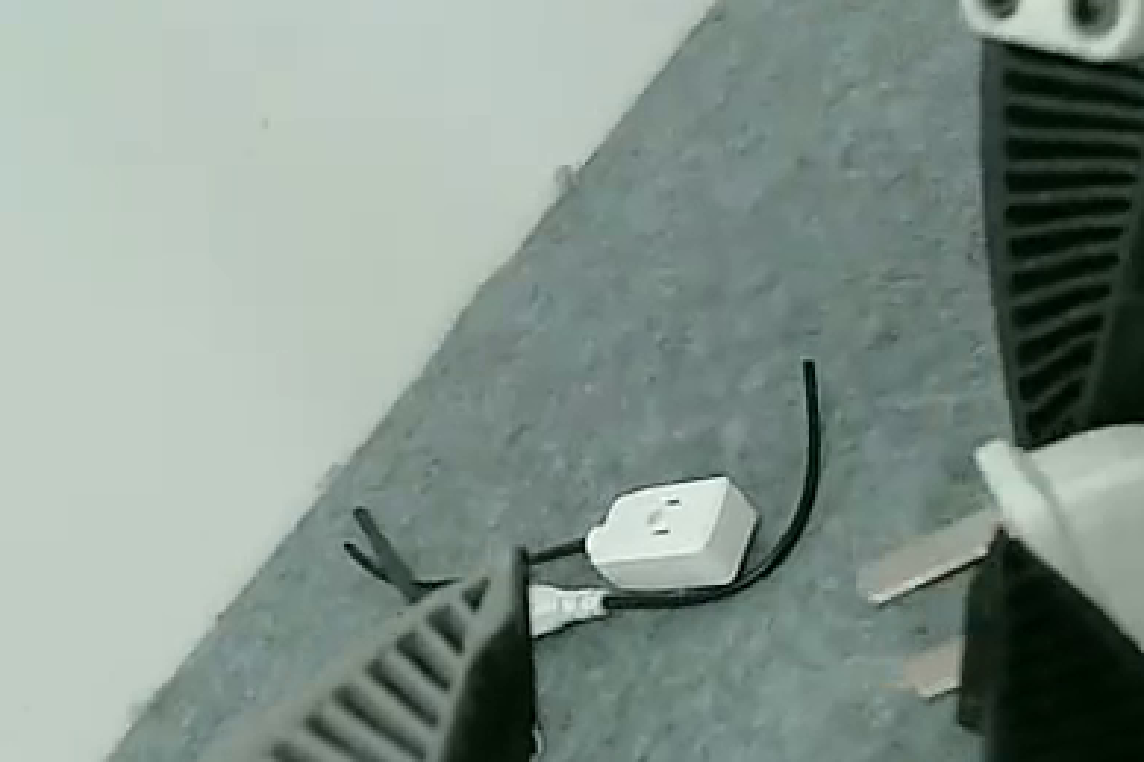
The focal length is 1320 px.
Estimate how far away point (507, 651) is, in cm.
11.2
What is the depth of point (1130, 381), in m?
0.13
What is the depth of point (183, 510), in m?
0.55
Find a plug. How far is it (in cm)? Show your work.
Position in the image: (663, 536)
Edge pixels: (669, 486), (674, 585)
Size in pixels = sqrt((674 - 669)**2 + (585 - 486)**2) = 99 px
True size ~ 3.2 cm
Depth = focal length * true size / size in pixels = 1320 * 3.2 / 99 = 42.7 cm
